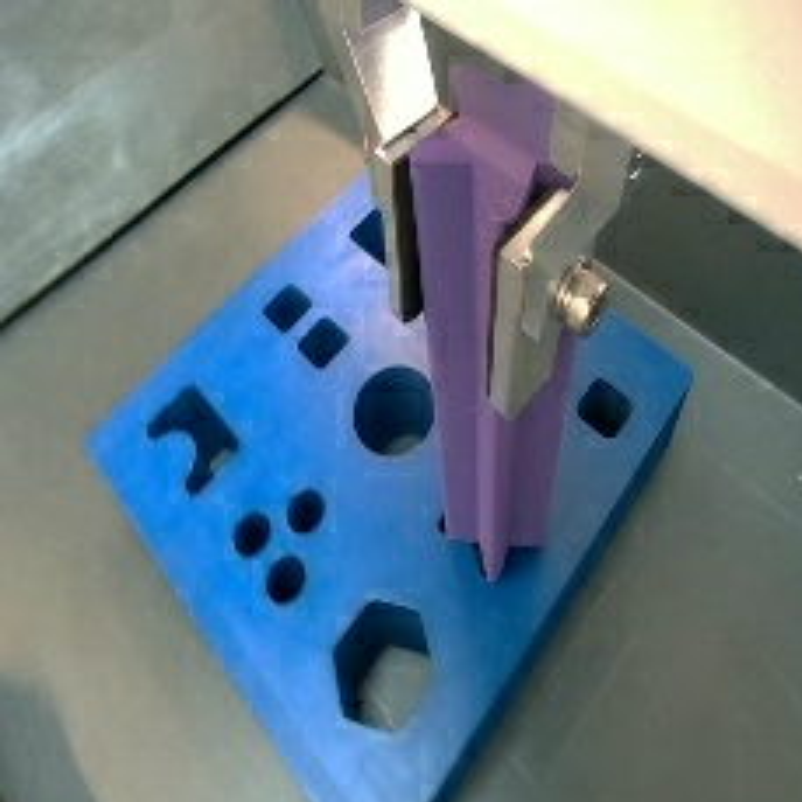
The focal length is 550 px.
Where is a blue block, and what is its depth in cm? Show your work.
Position in the image: (271, 471)
Edges: (146, 383), (547, 633)
Size in the image = sqrt((547 - 146)^2 + (633 - 383)^2) = 473 px
Physical size: about 23.4 cm
Distance from the camera = focal length * physical size / size in the image = 550 * 23.4 / 473 = 27.2 cm
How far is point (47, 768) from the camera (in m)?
0.27
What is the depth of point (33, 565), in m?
0.32
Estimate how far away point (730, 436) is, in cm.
31.2
